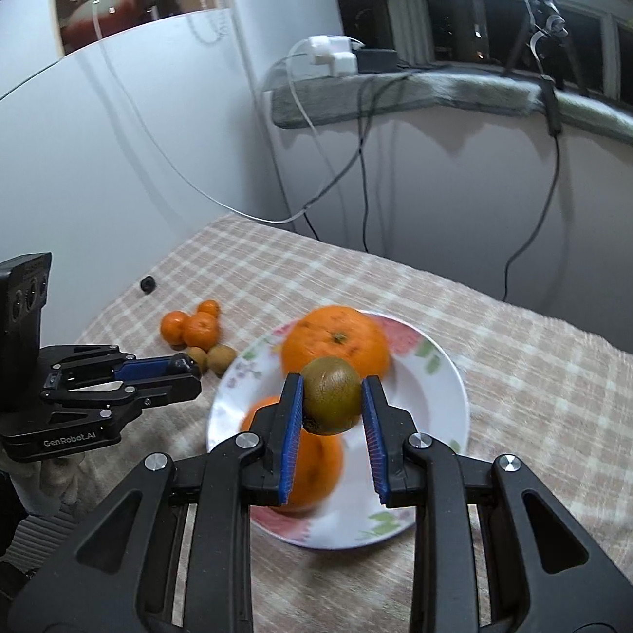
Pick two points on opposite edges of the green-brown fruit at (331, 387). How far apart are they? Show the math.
Real span ≈ 3.5 cm
Endpoints: (329, 356), (334, 435)
Span in pixels = sqrt((334 - 329)^2 + (435 - 356)^2) = 79 px
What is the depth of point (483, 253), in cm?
40.4
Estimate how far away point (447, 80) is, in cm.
25.8
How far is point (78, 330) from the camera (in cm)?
35.2
